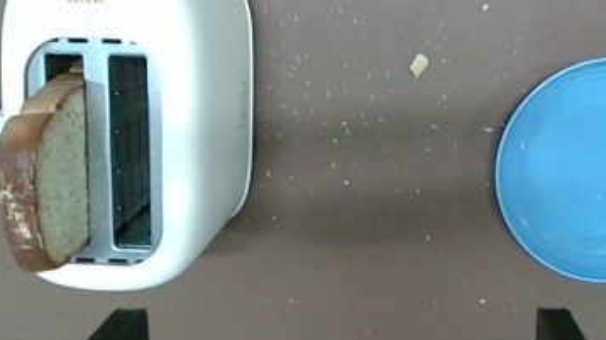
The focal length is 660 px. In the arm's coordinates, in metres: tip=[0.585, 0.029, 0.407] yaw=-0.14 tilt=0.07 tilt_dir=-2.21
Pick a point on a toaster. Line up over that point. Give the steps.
Toaster: at (156, 24)
Going straight down, the gripper lands at: (391, 74)
Offset right in the picture: about -0.142 m
Offset up in the picture: about 0.059 m
Picture right, in the arm's axes = (cos(yaw), sin(yaw)) = (cos(-0.14), sin(-0.14)) = (0.990, -0.140)
Picture up, in the arm's axes = (-sin(yaw), cos(yaw)) = (0.140, 0.990)
Move = offset right * picture right + offset up * picture up = -0.142 * (0.990, -0.140) + 0.059 * (0.140, 0.990) = (-0.132, 0.078) m
New position = tip + move = (0.585, 0.029) + (-0.132, 0.078) = (0.453, 0.107) m
Distance to move = sqrt((-0.132)^2 + 0.078^2) = 0.153 m
Already lined up (within 0.02 m)? 0.153 >= 0.02, so no
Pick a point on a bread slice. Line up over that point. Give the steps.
Bread slice: at (44, 139)
Going straight down, the gripper lands at: (391, 74)
Offset right in the picture: about -0.189 m
Offset up in the picture: about -0.001 m
Picture right, in the arm's axes = (cos(yaw), sin(yaw)) = (cos(-0.14), sin(-0.14)) = (0.990, -0.140)
Picture up, in the arm's axes = (-sin(yaw), cos(yaw)) = (0.140, 0.990)
Move = offset right * picture right + offset up * picture up = -0.189 * (0.990, -0.140) + (-0.001) * (0.140, 0.990) = (-0.187, 0.025) m
New position = tip + move = (0.585, 0.029) + (-0.187, 0.025) = (0.398, 0.054) m
Distance to move = sqrt((-0.187)^2 + 0.025^2) = 0.189 m
Already lined up (within 0.02 m)? 0.189 >= 0.02, so no
